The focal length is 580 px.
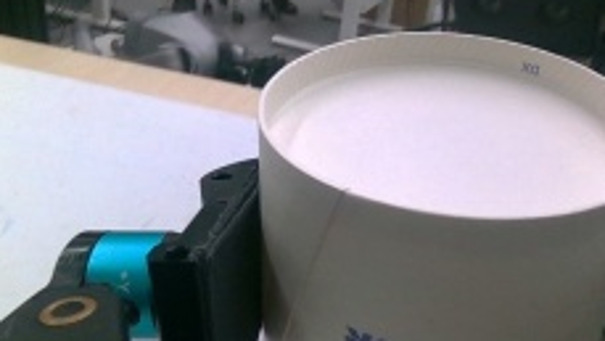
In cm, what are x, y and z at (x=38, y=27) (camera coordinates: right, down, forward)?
(-55.9, -30.5, 133.1)

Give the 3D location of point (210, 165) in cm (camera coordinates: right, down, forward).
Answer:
(-6.5, -0.3, 43.2)

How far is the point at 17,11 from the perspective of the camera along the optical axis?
1.289 metres

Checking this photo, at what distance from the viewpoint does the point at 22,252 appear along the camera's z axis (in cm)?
32.5

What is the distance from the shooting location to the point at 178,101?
1.760 ft

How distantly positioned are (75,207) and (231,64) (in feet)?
5.512

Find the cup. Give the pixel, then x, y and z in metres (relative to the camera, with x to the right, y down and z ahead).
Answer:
(455, 276), at (0.017, 0.012, 0.061)

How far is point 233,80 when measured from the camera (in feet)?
6.546

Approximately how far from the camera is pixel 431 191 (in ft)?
0.220

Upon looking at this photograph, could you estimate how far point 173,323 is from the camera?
77 mm

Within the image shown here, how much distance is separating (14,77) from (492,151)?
53.7 cm

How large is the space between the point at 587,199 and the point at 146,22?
2088 mm

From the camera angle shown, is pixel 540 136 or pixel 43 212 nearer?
pixel 540 136

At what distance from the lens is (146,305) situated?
8.3cm

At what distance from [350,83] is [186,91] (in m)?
0.488

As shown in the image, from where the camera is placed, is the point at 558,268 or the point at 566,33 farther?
the point at 566,33

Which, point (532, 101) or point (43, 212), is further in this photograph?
point (43, 212)

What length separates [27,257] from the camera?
1.052 feet
